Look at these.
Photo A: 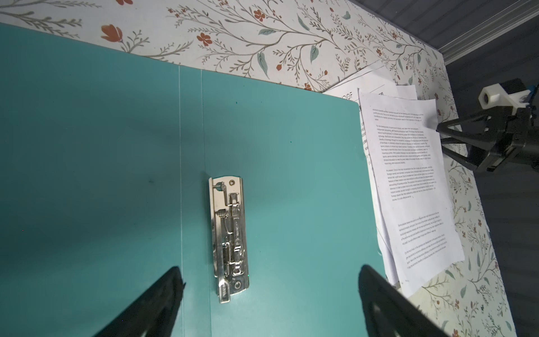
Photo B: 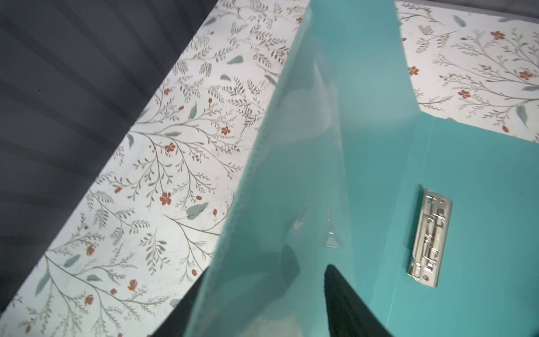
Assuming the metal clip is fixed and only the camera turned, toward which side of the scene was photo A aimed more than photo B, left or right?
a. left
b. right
b.

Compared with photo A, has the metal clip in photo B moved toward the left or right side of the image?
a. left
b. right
b.

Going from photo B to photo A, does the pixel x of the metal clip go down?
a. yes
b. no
a.

